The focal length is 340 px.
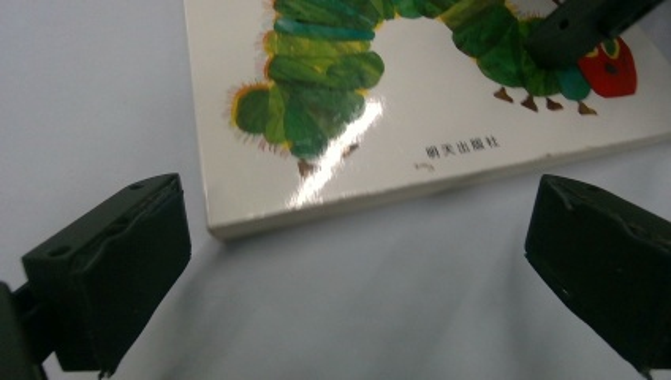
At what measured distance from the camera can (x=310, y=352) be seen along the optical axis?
0.098 metres

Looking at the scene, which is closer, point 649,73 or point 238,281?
point 238,281

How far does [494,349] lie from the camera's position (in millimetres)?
100

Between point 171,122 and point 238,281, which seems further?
point 171,122

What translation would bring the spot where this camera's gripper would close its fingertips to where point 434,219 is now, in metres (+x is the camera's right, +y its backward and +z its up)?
(0.023, -0.003, -0.008)

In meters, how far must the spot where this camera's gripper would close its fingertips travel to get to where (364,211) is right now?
0.006

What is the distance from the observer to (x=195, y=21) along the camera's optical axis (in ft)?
0.380

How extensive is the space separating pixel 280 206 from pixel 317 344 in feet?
0.135

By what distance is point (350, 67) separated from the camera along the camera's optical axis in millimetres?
113

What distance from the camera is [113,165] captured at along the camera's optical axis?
0.390 feet

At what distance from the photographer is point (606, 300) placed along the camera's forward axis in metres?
0.064

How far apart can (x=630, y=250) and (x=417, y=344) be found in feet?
0.197

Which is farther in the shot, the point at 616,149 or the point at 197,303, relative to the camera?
the point at 616,149

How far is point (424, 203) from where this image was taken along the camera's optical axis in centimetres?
11.7

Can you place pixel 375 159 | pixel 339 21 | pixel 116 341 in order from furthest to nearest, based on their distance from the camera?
pixel 339 21, pixel 375 159, pixel 116 341

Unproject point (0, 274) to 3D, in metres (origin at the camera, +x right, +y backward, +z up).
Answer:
(-0.101, -0.104, -0.026)

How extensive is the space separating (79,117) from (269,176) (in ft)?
0.266

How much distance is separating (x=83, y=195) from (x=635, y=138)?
194 mm

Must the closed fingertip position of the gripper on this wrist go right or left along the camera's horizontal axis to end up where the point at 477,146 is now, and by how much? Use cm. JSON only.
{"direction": "right", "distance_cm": 3.4}

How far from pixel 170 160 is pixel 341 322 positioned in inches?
3.14

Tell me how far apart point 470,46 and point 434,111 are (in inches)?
1.41

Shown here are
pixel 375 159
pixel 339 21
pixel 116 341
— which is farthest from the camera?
pixel 339 21

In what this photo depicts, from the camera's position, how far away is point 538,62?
0.126 m

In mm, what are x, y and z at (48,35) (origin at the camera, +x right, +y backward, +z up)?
(-119, -141, 64)

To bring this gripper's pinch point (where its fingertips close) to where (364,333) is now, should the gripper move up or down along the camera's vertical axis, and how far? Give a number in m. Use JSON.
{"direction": "down", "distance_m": 0.040}

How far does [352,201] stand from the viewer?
0.108 meters

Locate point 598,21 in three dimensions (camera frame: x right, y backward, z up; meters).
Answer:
(0.086, -0.111, 0.055)
